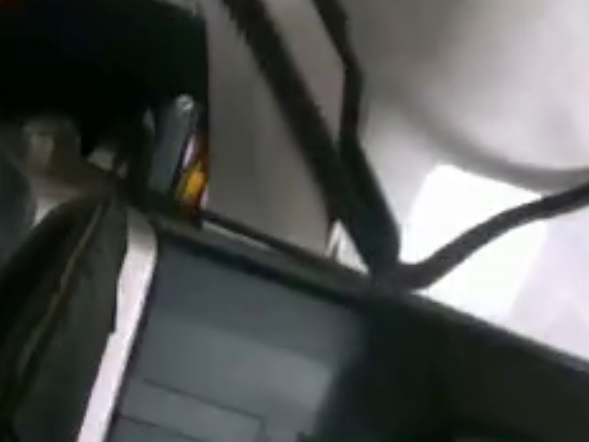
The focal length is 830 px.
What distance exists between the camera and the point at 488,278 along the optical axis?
827 millimetres

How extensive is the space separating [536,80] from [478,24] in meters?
0.075

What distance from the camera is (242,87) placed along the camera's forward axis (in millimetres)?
538

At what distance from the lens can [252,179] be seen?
562mm

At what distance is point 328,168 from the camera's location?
0.550m

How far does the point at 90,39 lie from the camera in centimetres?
53.9

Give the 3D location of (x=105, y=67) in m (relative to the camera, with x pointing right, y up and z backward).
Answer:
(-0.117, 0.097, -0.545)

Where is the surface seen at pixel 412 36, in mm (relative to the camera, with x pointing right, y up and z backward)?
(110, 170, -766)

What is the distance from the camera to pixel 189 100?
542 mm

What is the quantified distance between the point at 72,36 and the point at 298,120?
14.9 centimetres

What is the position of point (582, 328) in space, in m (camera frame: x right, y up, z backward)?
(0.294, -0.110, -0.826)

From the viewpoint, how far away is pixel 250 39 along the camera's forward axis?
1.715ft

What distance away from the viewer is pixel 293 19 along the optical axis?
0.526m

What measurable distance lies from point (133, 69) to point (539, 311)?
0.488 meters

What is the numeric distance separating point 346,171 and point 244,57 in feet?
0.328

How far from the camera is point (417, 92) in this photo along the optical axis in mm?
783

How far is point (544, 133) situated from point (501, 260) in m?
0.133
